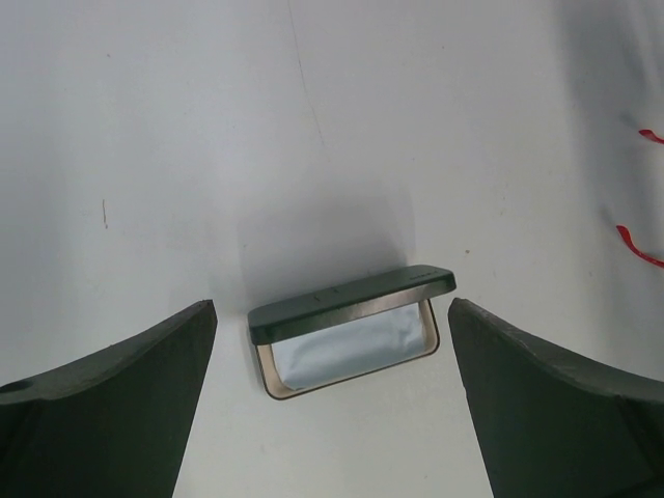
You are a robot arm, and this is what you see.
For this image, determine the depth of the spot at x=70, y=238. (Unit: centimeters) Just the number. 33.4
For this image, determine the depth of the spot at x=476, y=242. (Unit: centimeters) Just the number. 40.1
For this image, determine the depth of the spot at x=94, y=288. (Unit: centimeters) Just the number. 33.4
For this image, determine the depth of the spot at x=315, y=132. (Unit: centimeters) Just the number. 38.3
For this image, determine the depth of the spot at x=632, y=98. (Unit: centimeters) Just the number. 45.4
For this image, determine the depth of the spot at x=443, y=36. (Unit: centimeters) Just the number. 41.8
